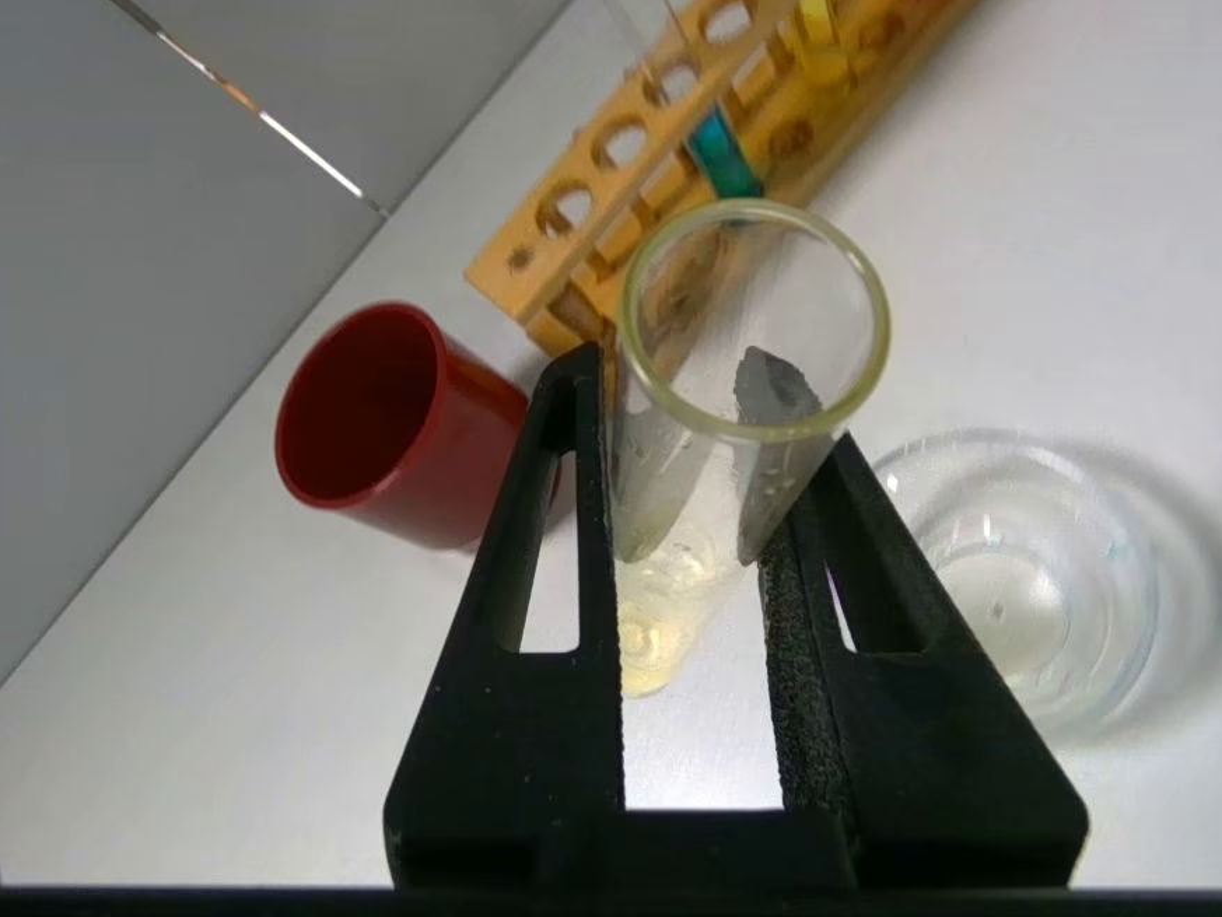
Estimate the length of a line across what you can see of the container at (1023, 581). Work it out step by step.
Physical size ≈ 9.1 cm
Edges: (965, 430), (1130, 690)
Apparent size = √((1130 − 965)² + (690 − 430)²) = 308 px
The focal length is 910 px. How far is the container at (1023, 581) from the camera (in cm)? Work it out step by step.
Distance = focal length × physical size / apparent size = 910 × 9.1 / 308 = 26.9 cm
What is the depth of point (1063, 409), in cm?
29.2
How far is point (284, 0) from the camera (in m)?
0.422
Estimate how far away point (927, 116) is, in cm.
36.1
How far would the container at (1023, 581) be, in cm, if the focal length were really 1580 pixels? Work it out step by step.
Distance = focal length × physical size / apparent size = 1580 × 9.1 / 308 = 46.7 cm
